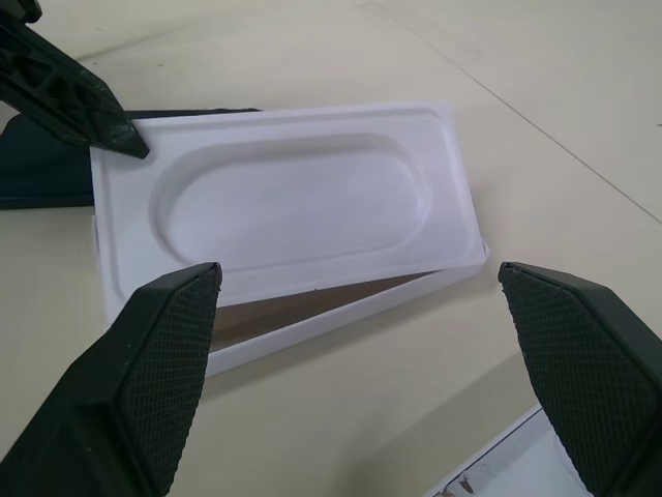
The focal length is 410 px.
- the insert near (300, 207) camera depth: 17.9 cm
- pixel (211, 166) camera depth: 17.3 cm
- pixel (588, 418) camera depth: 6.9 cm
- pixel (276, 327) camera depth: 17.6 cm
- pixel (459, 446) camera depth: 15.6 cm
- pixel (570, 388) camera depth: 7.4 cm
